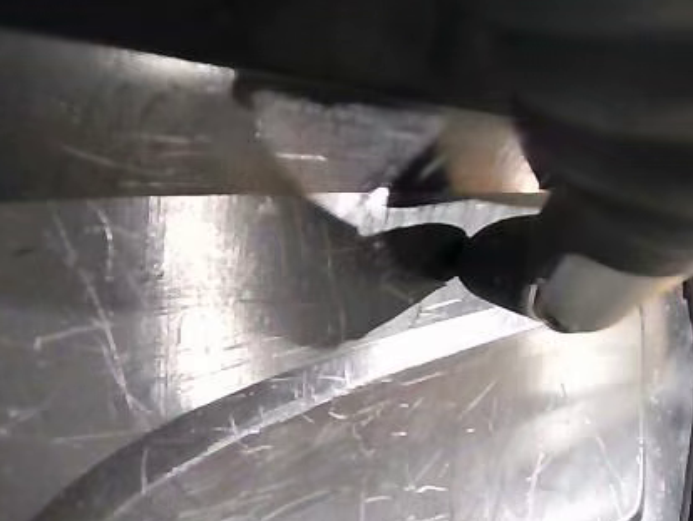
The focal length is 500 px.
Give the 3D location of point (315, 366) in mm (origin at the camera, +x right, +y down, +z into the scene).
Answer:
(-7, 23, 109)

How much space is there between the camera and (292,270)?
0.104 metres

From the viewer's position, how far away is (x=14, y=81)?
0.233 ft

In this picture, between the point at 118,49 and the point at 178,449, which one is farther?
the point at 178,449

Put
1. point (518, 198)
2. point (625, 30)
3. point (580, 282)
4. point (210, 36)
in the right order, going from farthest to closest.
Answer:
point (518, 198)
point (580, 282)
point (210, 36)
point (625, 30)

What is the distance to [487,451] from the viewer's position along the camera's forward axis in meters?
0.137

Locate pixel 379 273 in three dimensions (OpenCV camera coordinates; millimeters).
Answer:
(7, 3, 109)

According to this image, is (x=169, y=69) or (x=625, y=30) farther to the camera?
(x=169, y=69)

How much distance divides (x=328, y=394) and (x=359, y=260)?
0.031 metres

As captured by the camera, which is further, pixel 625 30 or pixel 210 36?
pixel 210 36

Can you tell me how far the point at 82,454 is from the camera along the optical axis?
4.05 inches

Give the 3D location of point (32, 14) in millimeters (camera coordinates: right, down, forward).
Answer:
(-43, -34, 69)

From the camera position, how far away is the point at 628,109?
0.068 metres

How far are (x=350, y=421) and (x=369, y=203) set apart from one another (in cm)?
4.9

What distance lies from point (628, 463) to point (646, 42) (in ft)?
0.559

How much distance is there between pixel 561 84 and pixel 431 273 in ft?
0.180

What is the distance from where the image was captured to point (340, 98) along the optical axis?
10.0 cm

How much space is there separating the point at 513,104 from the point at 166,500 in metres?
0.108

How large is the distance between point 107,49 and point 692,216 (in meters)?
0.089

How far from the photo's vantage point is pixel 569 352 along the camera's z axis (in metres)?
0.153

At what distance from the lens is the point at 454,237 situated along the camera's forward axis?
122 millimetres

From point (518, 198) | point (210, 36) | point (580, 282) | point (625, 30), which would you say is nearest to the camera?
point (625, 30)

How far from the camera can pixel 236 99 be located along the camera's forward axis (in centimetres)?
9.2
